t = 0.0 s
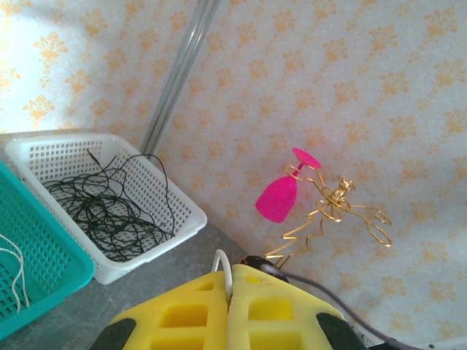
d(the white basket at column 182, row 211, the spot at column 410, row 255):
0.527 m
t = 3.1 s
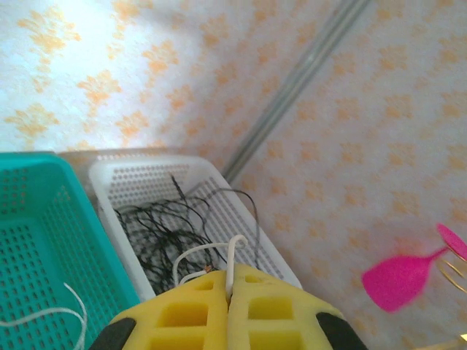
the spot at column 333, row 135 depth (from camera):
0.632 m
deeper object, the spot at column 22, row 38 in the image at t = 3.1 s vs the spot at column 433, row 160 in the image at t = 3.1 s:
the spot at column 433, row 160 in the image at t = 3.1 s
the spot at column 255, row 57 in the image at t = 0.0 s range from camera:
0.714 m
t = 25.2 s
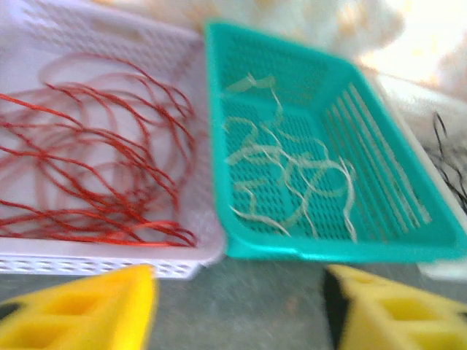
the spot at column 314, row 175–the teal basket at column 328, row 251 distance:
0.218 m
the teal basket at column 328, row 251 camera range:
0.216 m
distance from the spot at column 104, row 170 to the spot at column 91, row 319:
0.275 m
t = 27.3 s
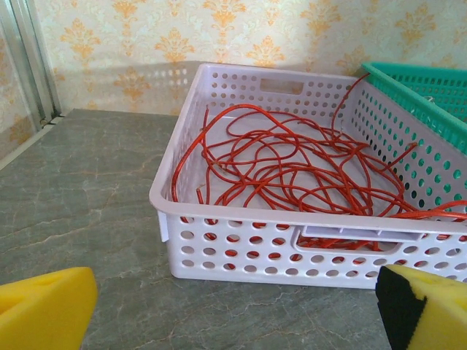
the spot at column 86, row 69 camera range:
0.458 m
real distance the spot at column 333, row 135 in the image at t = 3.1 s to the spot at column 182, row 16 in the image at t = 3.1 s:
0.402 m
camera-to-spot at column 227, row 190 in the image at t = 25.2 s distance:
0.221 m
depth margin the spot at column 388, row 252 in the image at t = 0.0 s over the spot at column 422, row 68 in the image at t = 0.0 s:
0.103 m
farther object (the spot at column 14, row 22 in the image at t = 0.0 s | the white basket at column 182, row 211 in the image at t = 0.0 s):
the white basket at column 182, row 211 in the image at t = 0.0 s
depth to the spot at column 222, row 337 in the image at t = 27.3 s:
0.184 m
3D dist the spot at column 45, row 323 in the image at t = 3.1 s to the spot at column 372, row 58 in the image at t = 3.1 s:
0.694 m
